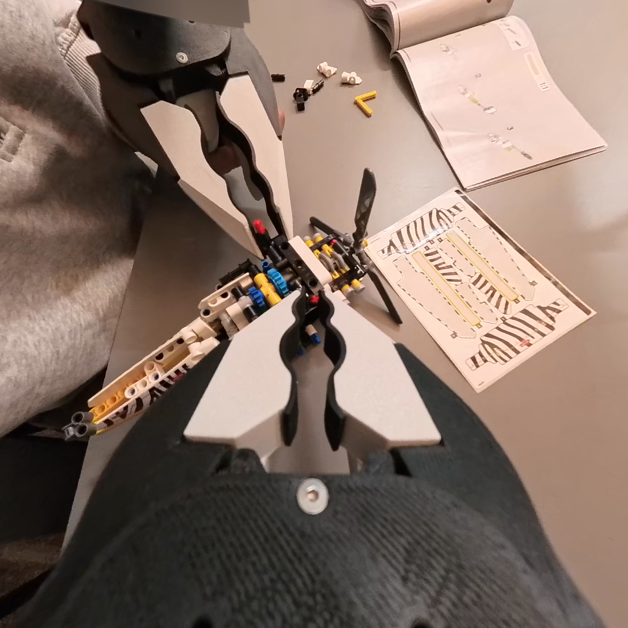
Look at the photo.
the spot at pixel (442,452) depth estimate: 6.1 cm.
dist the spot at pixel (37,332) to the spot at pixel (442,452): 24.7 cm.
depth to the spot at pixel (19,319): 17.4 cm.
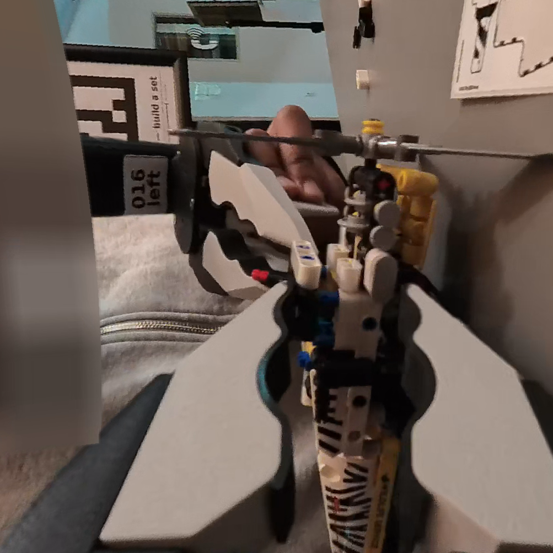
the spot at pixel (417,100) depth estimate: 21.6 cm.
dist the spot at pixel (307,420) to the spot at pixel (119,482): 26.2 cm.
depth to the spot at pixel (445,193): 17.8 cm.
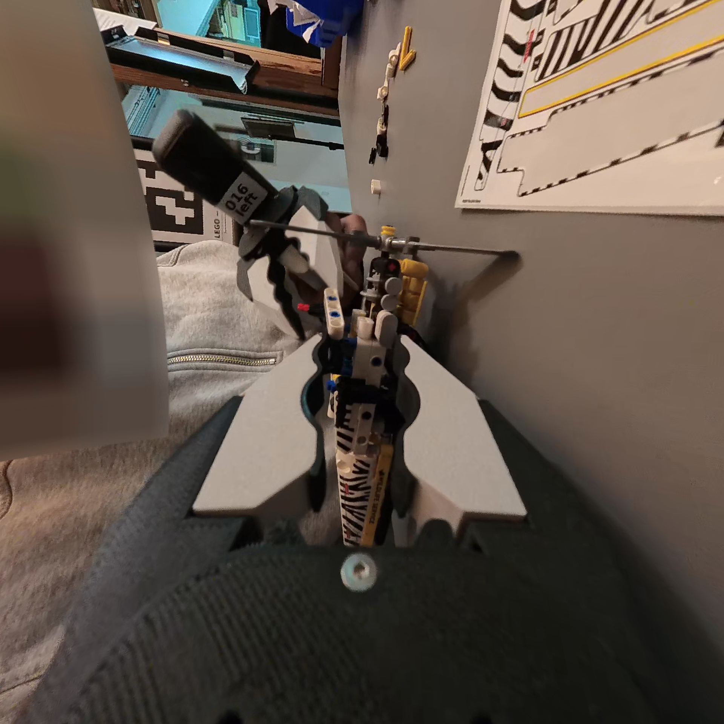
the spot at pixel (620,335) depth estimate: 7.7 cm.
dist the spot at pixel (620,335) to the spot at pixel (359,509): 16.7 cm.
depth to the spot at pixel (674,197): 6.6 cm.
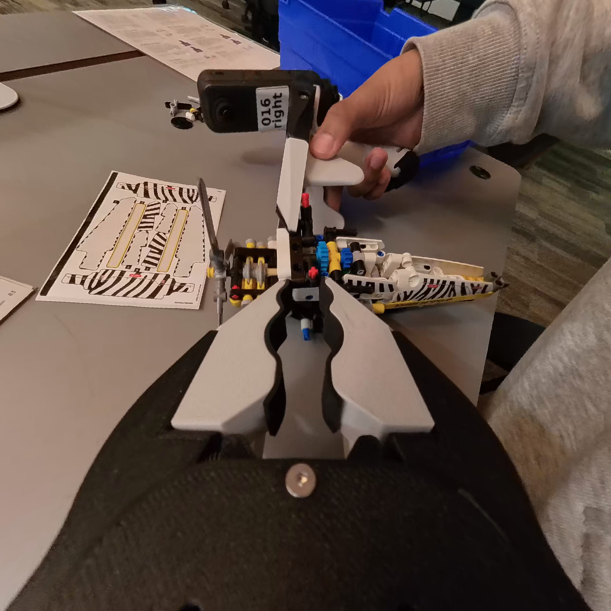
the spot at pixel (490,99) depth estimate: 19.3 cm.
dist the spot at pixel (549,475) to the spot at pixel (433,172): 36.9 cm.
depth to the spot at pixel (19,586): 11.0 cm.
